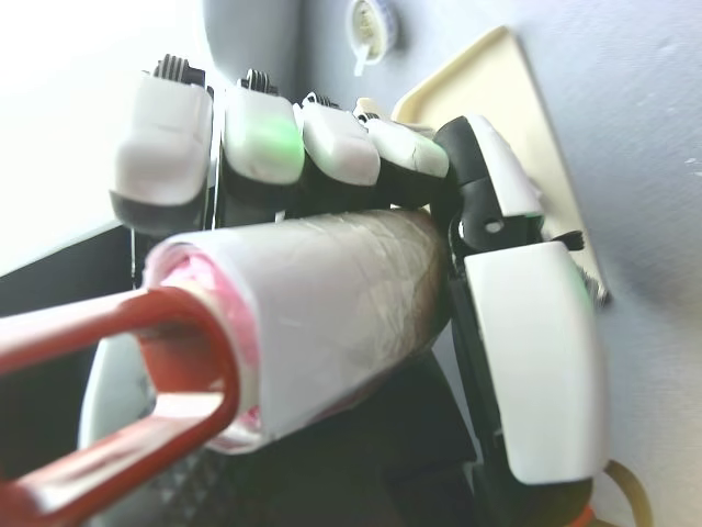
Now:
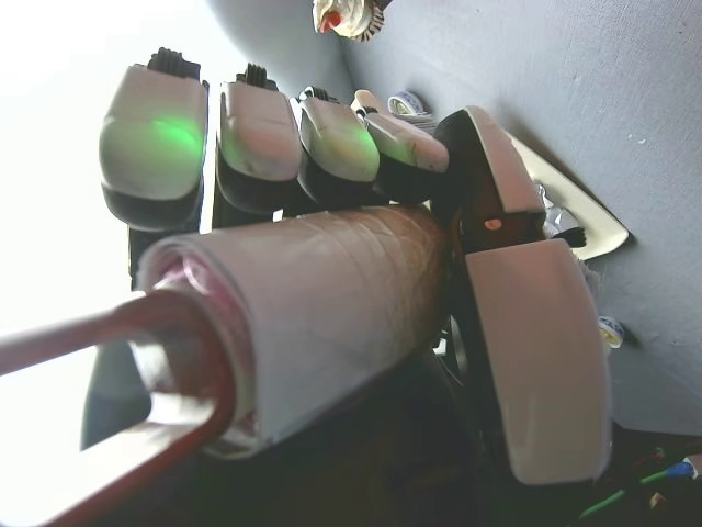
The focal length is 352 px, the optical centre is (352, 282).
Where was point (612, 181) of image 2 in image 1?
[621, 218]
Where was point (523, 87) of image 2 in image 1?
[566, 39]
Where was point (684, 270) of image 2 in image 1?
[645, 351]
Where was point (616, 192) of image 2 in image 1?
[619, 234]
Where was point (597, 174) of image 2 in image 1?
[606, 202]
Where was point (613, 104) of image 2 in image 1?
[697, 105]
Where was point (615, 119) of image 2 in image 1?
[685, 129]
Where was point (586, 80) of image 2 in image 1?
[677, 53]
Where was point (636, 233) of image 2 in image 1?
[612, 292]
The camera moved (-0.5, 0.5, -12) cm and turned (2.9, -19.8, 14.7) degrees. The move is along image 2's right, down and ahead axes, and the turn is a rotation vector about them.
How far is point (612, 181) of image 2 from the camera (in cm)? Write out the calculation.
Same point in image 1: (621, 218)
Lens distortion: too large to triangulate
Depth ≈ 24.5 cm
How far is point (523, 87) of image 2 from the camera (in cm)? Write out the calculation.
Same point in image 1: (566, 39)
Lens distortion: too large to triangulate
Depth ≈ 24.5 cm
